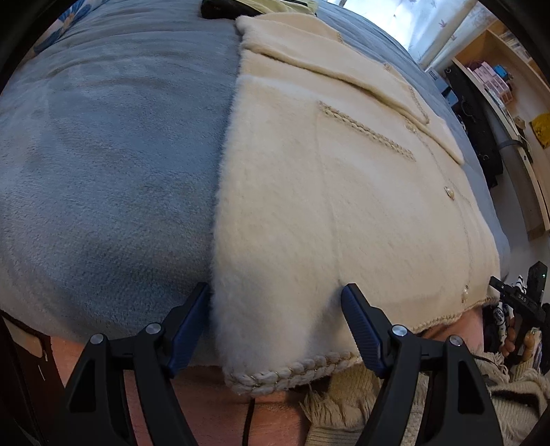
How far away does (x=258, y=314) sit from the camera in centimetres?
9.6

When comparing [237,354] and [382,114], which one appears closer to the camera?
[237,354]

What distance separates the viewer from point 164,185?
11.7 centimetres

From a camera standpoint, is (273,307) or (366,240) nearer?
(273,307)

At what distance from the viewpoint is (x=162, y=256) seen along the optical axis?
0.351ft

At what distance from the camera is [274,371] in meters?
0.087

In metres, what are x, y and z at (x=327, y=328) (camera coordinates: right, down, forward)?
(0.030, 0.059, 0.107)

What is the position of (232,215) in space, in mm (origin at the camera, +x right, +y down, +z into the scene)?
(-22, -4, 111)

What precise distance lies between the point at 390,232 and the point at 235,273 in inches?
4.82

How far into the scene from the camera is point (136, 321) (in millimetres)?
89

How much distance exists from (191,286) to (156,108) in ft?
0.458

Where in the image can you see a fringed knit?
(346, 403)

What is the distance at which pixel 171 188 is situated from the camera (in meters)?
0.119

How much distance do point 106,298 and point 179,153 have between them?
10.2 centimetres

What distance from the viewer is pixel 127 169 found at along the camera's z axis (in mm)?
111

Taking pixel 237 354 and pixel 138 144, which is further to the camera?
pixel 138 144

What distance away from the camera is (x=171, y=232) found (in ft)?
0.370

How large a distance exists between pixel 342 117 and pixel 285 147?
9.7 centimetres
